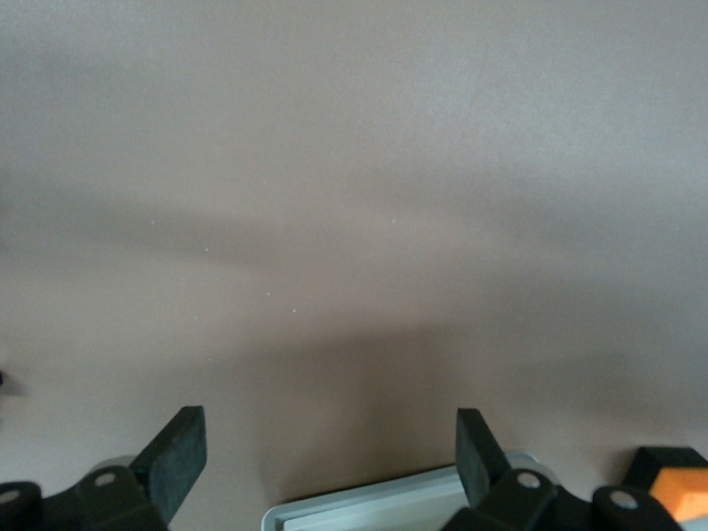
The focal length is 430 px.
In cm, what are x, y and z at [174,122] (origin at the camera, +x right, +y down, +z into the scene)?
(-12.5, -10.1, 29.2)

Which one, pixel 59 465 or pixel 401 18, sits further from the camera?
pixel 59 465

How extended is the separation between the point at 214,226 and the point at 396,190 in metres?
0.141

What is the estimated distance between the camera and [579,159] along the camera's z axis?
1.116ft

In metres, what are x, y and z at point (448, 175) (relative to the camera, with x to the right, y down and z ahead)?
(0.070, -0.073, 0.331)

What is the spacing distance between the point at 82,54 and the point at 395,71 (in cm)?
20.3

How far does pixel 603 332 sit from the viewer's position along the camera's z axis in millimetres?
410

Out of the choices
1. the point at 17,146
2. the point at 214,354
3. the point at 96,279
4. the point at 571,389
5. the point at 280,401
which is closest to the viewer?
the point at 17,146

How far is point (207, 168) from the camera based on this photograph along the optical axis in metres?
0.306

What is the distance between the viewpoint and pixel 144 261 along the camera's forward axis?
0.326 metres

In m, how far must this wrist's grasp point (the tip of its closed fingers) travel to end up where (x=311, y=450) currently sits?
0.280

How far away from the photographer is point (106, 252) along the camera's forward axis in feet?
1.047

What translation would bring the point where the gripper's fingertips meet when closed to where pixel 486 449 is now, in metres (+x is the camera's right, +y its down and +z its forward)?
(0.047, -0.011, -0.042)

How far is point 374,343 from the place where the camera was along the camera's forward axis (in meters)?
0.380

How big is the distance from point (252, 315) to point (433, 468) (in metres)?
0.255

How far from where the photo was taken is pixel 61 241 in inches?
12.28

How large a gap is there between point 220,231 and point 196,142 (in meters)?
0.066

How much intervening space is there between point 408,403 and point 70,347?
297mm

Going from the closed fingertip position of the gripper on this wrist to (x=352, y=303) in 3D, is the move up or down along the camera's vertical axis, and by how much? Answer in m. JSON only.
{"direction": "up", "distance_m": 0.034}

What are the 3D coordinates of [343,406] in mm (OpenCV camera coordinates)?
(-13, 128, 402)

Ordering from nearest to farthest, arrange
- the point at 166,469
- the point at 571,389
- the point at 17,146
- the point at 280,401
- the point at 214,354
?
1. the point at 166,469
2. the point at 17,146
3. the point at 214,354
4. the point at 280,401
5. the point at 571,389

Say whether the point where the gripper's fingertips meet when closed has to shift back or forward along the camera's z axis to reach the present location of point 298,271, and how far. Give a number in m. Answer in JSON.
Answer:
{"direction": "forward", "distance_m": 0.181}

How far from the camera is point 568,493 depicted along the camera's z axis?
108mm

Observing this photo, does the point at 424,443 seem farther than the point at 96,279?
Yes

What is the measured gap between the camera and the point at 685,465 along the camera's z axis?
1.493 ft

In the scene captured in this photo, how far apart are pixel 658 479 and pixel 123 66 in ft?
2.023
